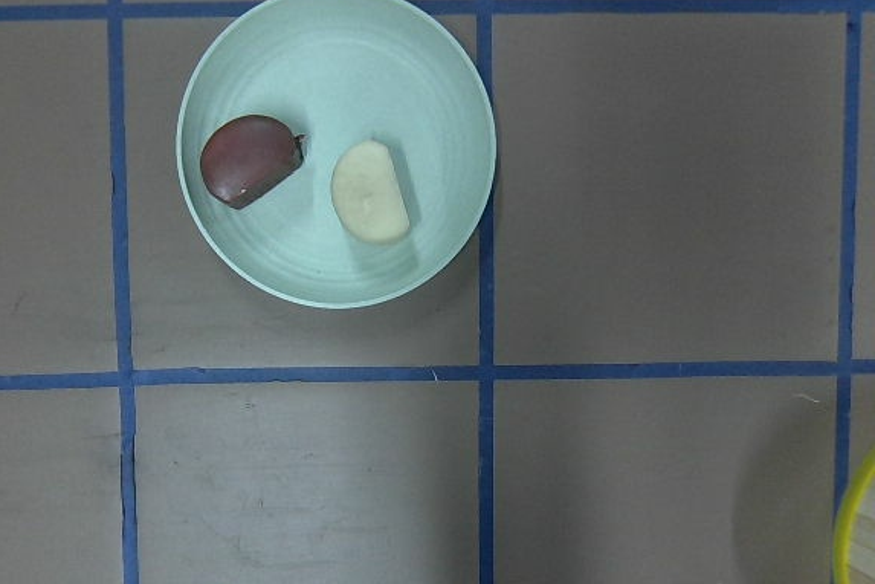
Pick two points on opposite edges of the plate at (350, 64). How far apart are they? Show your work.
Physical span ~ 20.0 cm
Opposite edges: (193, 217), (479, 74)
Apparent span = sqrt((479 - 193)**2 + (217 - 74)**2) = 320 px
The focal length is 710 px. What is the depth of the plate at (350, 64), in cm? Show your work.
Distance = focal length * physical span / apparent span = 710 * 20.0 / 320 = 44.4 cm
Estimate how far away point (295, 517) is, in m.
0.479
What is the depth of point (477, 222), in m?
0.444
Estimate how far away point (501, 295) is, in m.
0.473
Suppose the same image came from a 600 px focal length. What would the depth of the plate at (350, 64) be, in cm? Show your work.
Distance = focal length * physical span / apparent span = 600 * 20.0 / 320 = 37.5 cm
